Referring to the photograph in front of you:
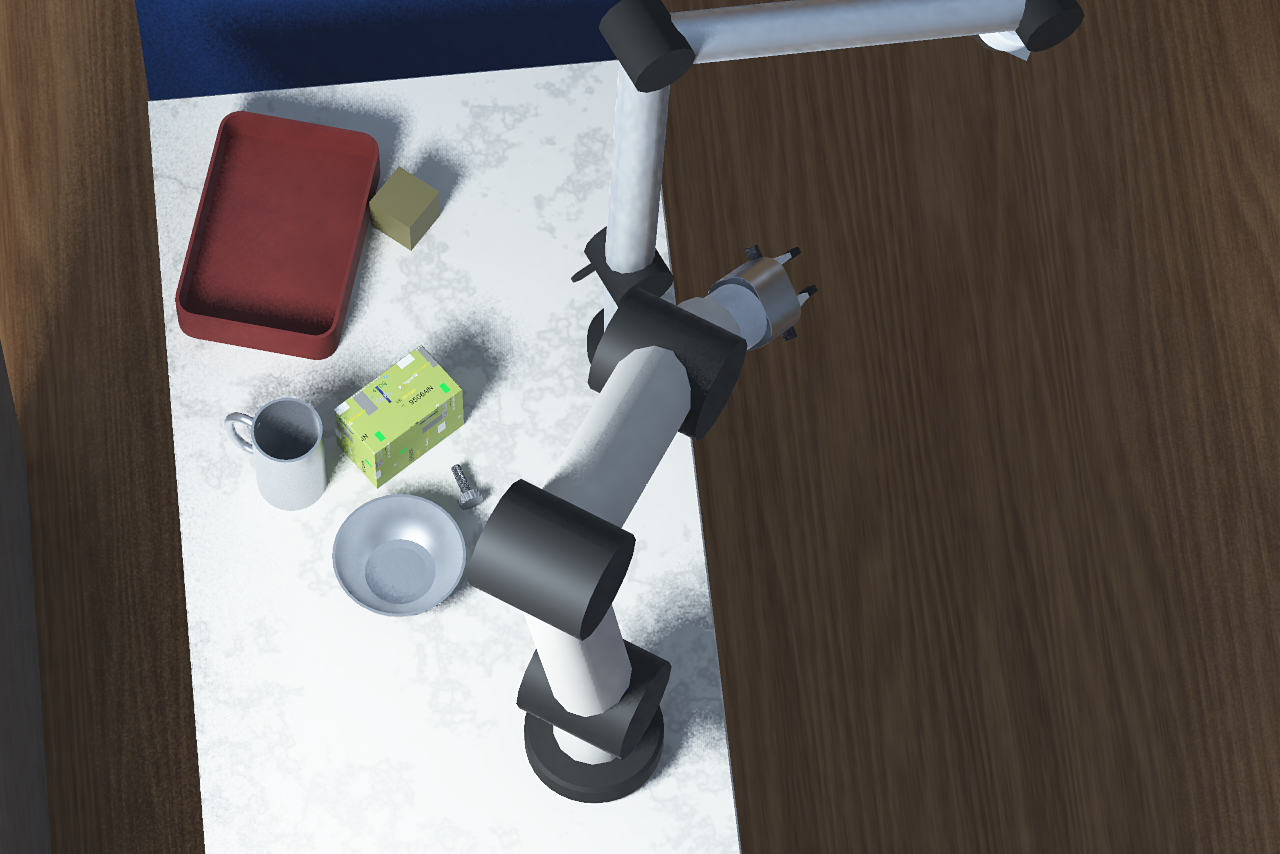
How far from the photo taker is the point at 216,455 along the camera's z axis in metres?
5.674

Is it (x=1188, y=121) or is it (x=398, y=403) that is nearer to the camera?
(x=398, y=403)

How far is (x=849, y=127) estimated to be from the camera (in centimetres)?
679.3

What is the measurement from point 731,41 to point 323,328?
2.400 feet

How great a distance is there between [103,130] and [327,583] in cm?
131.5

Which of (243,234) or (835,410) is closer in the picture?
(243,234)

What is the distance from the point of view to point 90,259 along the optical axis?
6.711m

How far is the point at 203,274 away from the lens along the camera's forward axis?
575.6 cm

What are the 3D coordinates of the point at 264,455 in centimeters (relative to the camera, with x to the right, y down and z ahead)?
(-36.4, 2.8, 554.9)

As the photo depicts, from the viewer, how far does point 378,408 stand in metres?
5.606

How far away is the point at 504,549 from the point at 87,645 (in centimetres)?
164.0

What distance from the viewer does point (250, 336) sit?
5.699 metres

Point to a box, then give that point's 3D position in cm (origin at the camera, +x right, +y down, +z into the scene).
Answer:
[399,416], at (-23.5, -1.0, 560.2)

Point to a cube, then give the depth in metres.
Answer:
[405, 208], 5.736 metres

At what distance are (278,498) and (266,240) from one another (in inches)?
11.72

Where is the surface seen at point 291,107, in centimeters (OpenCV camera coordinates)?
(-35.6, -32.6, 584.1)

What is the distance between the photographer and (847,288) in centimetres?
670.1

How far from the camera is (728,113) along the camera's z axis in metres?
6.800
